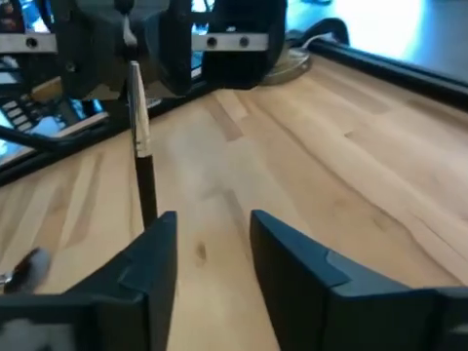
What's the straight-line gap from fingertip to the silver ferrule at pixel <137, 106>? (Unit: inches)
2.1
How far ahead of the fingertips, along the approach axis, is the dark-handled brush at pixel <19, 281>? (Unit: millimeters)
184
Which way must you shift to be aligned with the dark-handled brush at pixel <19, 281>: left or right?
left
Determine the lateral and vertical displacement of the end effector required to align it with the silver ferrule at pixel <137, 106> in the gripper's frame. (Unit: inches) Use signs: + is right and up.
[-1.2, 1.4]
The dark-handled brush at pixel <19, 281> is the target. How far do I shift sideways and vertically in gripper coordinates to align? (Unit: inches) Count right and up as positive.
[-7.8, -7.0]
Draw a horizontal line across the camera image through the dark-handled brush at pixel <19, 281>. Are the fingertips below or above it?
above
